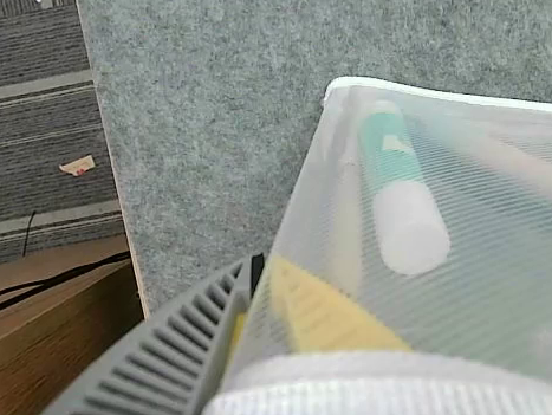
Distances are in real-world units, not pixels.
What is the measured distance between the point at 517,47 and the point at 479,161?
84 mm

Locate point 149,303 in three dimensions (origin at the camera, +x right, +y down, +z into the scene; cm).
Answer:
(-5.9, 4.5, 25.6)

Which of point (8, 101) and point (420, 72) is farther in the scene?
point (8, 101)

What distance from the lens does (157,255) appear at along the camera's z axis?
255 millimetres

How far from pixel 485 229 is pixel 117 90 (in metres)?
0.173

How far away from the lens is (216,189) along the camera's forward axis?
0.254m

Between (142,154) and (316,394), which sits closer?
(316,394)

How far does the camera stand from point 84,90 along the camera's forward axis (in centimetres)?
108.0

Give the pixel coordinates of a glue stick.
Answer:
(400, 207)

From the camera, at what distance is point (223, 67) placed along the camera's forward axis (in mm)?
250

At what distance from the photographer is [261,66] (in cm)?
24.9

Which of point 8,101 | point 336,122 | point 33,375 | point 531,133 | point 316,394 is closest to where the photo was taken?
point 316,394

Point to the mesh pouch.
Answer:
(512, 264)

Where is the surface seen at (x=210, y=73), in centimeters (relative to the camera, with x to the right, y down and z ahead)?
(-3.0, -6.2, 25.0)

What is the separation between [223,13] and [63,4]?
954 mm

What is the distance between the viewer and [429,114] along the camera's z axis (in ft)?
0.710

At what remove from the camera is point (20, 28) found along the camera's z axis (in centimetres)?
107.4

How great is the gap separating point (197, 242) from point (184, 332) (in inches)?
6.70

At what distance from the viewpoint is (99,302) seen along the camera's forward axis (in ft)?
1.519
